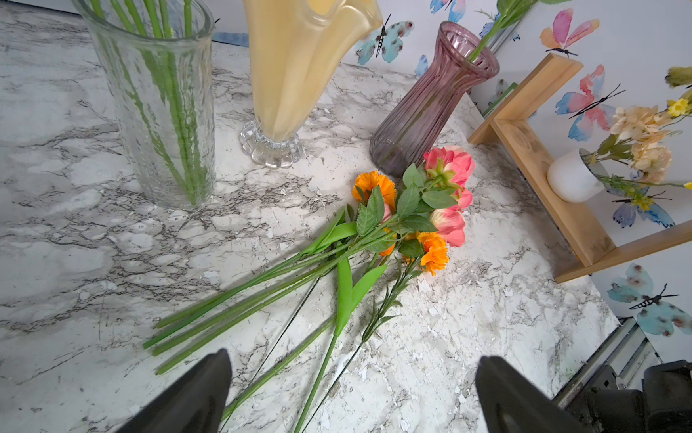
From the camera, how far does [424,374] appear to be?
1.139 feet

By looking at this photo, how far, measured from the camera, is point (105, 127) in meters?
0.34

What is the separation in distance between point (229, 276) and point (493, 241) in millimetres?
485

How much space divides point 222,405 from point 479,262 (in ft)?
1.60

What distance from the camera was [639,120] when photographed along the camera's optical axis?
0.43m

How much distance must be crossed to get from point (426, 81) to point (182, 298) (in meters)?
0.40

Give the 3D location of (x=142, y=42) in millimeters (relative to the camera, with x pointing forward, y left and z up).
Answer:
(171, 128, 103)

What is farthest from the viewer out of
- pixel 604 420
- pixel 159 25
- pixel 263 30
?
pixel 604 420

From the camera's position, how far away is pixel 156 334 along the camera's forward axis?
26.3 centimetres

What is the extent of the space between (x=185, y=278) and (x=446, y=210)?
34.4cm

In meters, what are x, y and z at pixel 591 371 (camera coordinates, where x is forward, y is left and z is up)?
(0.454, -0.432, -0.254)

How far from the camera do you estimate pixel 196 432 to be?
83 mm

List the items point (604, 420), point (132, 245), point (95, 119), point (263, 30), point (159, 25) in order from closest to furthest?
1. point (159, 25)
2. point (263, 30)
3. point (132, 245)
4. point (95, 119)
5. point (604, 420)

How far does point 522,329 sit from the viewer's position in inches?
17.62

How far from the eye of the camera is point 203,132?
0.840 feet

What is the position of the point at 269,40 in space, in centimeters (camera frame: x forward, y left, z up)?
(24.8, 7.0, 15.2)

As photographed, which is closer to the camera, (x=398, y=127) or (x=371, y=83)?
(x=398, y=127)

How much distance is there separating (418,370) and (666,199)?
62.1 centimetres

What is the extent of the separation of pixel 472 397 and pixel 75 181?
1.773ft

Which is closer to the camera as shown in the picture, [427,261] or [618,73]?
[427,261]

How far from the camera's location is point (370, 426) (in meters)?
0.30

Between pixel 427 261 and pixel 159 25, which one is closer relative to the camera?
pixel 159 25

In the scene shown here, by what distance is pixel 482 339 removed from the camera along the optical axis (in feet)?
1.34
